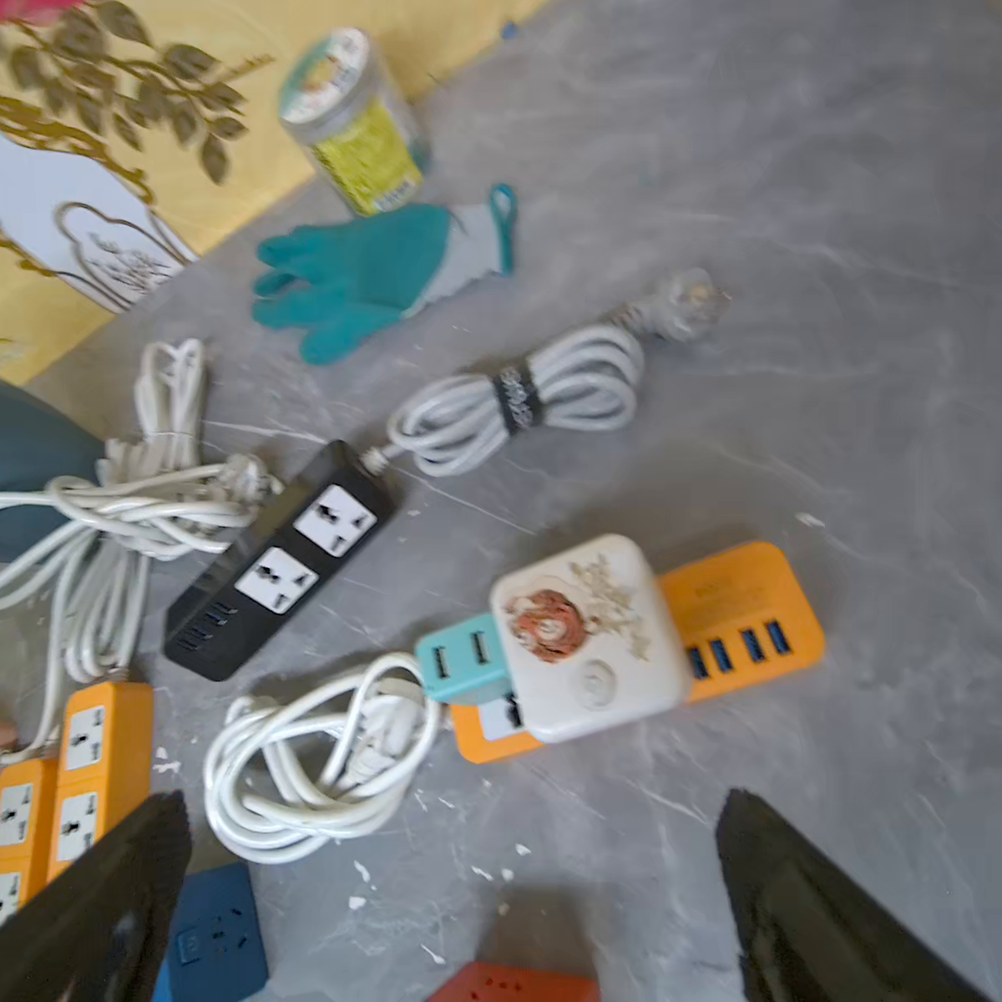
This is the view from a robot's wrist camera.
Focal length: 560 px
the white cube plug @ (x=585, y=639) width across ... 61 millimetres
nearer the camera, the white cube plug @ (x=585, y=639) or the teal charger plug @ (x=460, y=662) ... the white cube plug
3D dist the white cube plug @ (x=585, y=639) to the orange socket strip @ (x=743, y=621) ... 74 millimetres
